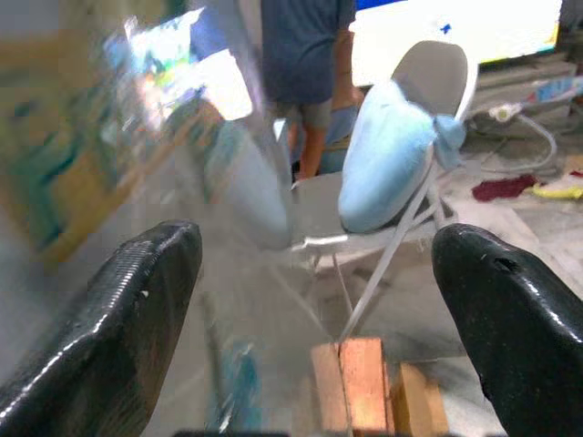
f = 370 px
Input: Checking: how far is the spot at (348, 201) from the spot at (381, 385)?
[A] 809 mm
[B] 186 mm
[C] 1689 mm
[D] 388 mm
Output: D
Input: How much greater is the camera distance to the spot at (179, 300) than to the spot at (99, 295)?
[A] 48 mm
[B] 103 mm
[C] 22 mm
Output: C
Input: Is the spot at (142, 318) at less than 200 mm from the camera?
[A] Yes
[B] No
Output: A
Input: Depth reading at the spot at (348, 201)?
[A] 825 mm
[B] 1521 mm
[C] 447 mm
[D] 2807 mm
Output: A
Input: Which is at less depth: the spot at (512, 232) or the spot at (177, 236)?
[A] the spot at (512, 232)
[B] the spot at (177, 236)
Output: B
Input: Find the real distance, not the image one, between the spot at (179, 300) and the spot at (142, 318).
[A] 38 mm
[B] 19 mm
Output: B
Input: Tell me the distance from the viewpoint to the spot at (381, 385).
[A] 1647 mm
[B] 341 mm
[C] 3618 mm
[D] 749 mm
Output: D
